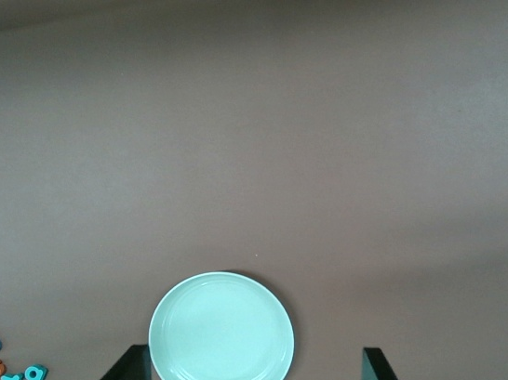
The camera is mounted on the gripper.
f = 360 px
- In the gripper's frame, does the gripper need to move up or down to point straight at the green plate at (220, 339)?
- Down
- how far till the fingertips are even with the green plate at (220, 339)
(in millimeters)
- 333 millimeters
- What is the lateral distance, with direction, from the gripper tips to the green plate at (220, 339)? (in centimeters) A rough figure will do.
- Left 7 centimeters
